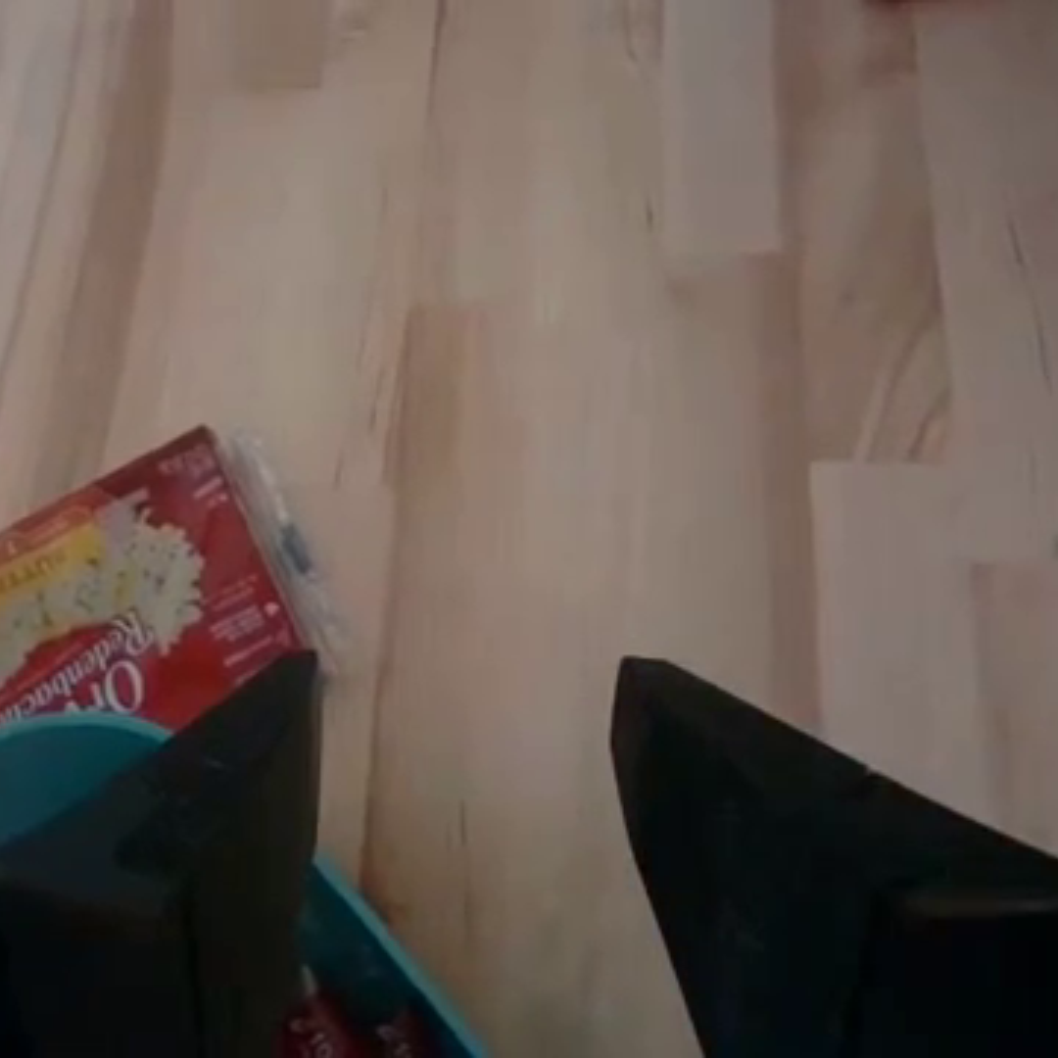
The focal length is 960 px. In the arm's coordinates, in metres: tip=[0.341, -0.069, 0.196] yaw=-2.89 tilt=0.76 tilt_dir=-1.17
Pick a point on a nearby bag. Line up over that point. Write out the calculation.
Nearby bag: at (60, 630)
Going straight down, the gripper lands at: (524, 852)
Error right in the image ≈ -0.148 m
Error up in the image ≈ 0.071 m
Image right, in the arm's axes = (cos(yaw), sin(yaw)) = (cos(-2.89), sin(-2.89)) = (-0.969, -0.249)
Image up, in the arm's axes = (-sin(yaw), cos(yaw)) = (0.249, -0.969)
Move = error right × image right + error up × image up = -0.148 × (-0.969, -0.249) + 0.071 × (0.249, -0.969) = (0.161, -0.032) m
Goal = tip + move = (0.341, -0.069) + (0.161, -0.032) = (0.502, -0.101) m
Length of the move = √(0.161² + (-0.032)²) = 0.164 m
Lined up before the move (within 0.02 m)? 0.164 ≥ 0.02, so no
